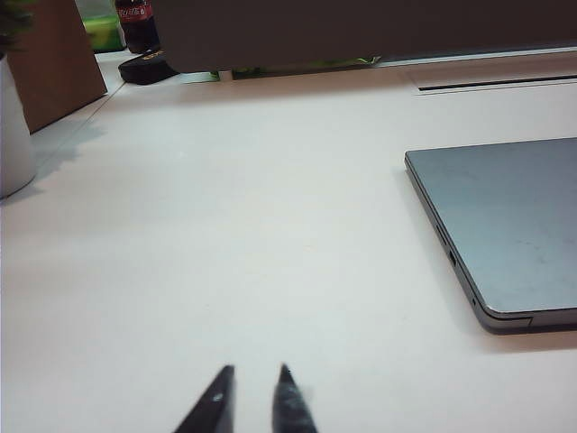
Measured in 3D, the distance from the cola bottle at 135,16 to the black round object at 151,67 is 22 cm.
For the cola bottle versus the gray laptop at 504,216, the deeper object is the cola bottle.
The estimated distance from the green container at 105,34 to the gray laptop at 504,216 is 101 cm.
